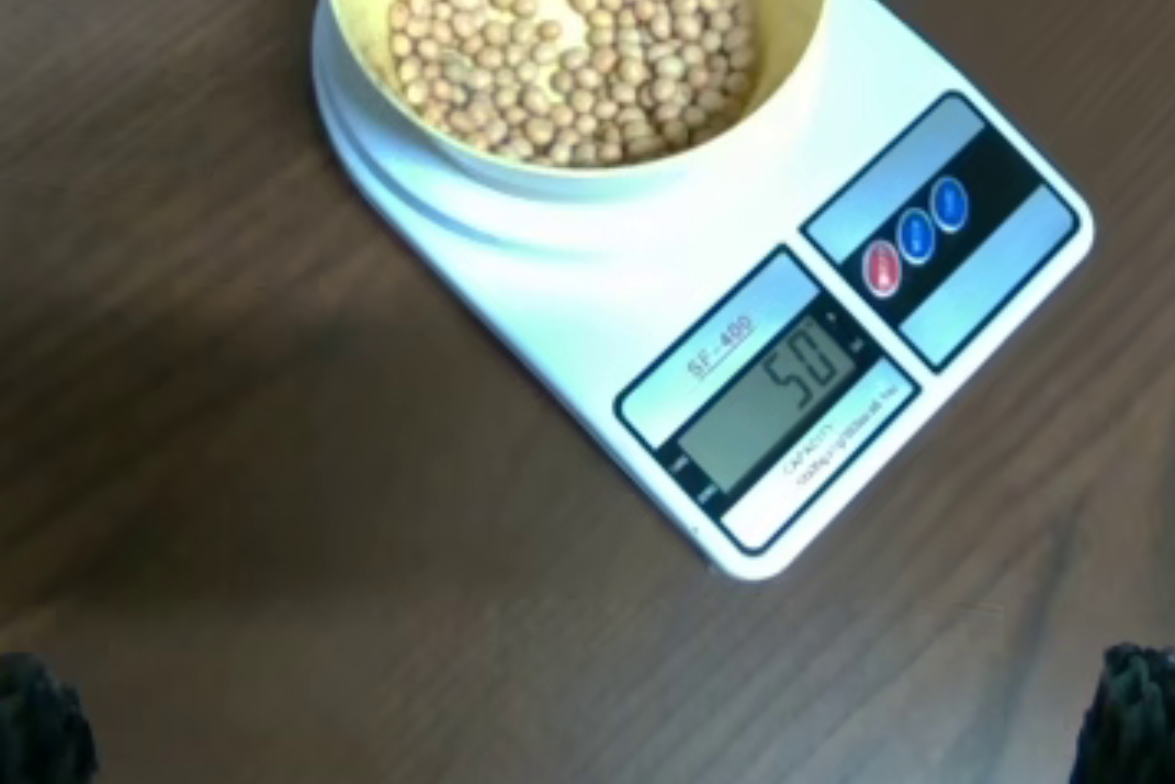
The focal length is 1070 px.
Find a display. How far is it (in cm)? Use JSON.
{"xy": [784, 387], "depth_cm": 28.6}
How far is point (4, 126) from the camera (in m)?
0.318
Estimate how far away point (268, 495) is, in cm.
28.8
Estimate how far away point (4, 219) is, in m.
0.309
